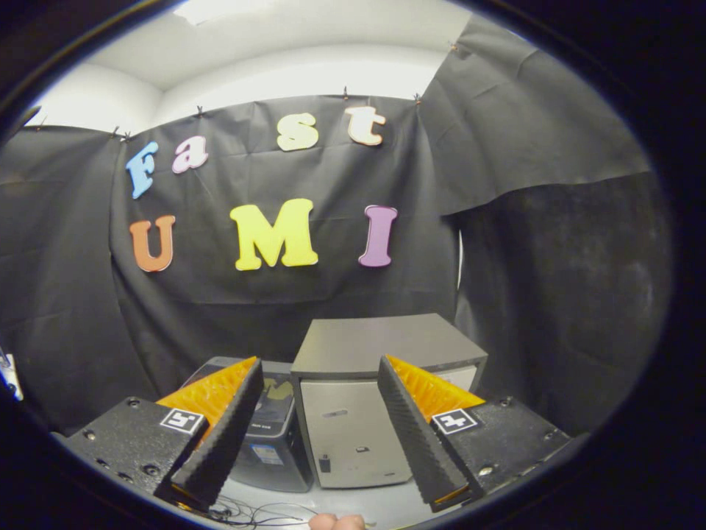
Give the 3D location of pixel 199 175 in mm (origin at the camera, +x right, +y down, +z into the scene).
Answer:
(-349, -245, 429)

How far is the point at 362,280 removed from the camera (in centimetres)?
50.4

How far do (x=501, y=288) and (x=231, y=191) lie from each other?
26.23 inches

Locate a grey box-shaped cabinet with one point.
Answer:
(354, 434)

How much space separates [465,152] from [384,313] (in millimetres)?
472

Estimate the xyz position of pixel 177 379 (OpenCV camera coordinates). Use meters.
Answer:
(-0.478, 0.372, 0.446)

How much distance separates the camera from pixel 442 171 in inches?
18.26

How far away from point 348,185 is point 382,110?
0.266m

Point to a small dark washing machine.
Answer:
(273, 442)

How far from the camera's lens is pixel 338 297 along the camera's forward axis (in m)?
0.503

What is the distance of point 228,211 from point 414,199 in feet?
1.345

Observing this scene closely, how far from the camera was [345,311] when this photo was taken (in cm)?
50.6

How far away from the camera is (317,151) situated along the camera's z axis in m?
0.465

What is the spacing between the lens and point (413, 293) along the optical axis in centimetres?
50.6

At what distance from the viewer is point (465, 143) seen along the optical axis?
444 millimetres

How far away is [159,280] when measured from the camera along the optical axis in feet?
1.437
